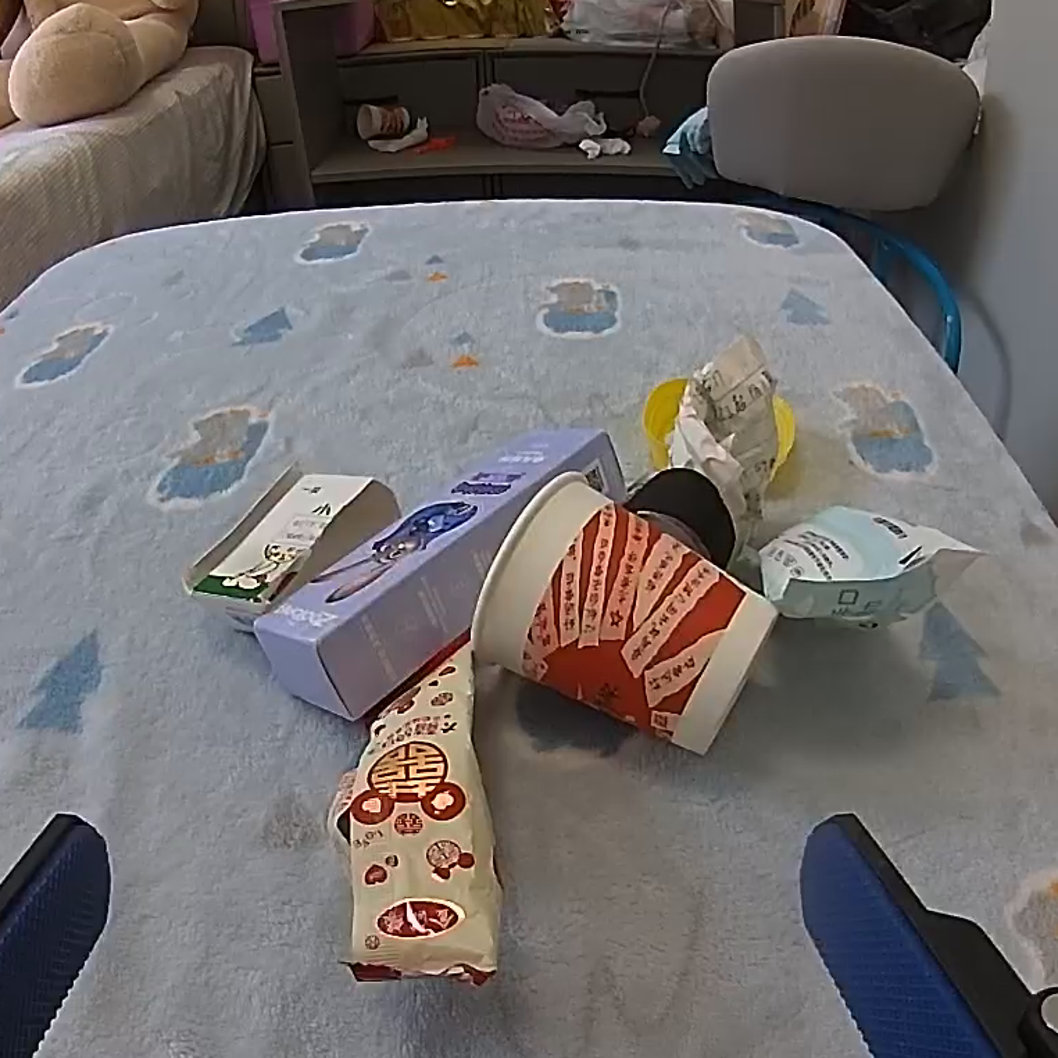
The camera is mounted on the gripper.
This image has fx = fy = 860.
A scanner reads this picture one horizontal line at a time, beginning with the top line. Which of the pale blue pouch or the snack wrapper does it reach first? The pale blue pouch.
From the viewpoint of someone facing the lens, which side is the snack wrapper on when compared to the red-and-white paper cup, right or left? Right.
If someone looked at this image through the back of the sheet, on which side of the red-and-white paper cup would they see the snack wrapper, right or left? Right.
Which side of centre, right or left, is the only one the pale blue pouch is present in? Right.
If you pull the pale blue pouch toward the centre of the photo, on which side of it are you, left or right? Left.
